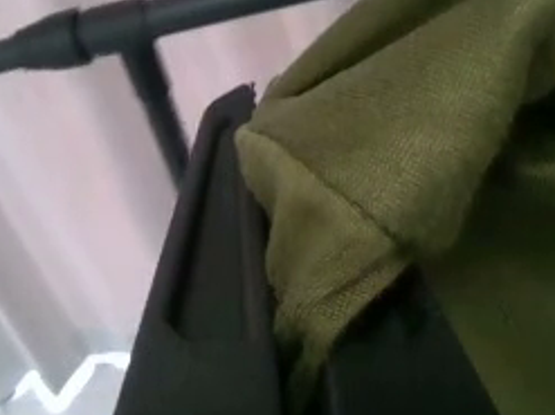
**Could you estimate how far the surface at (25, 321) is from the camera?**
1524 millimeters

**the depth at the surface at (189, 81)?**
1191 millimeters

**Give the depth of the surface at (14, 335) relative to the camera.**
1507 millimeters

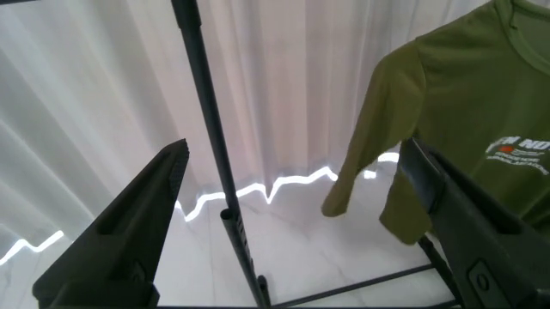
**Could you estimate how far the surface at (490, 142) is from the camera?**
422 millimeters

**the depth at the surface at (38, 185)?**
1101 millimeters

**Give the depth of the surface at (219, 229) relative to the camera.**
1293 millimeters

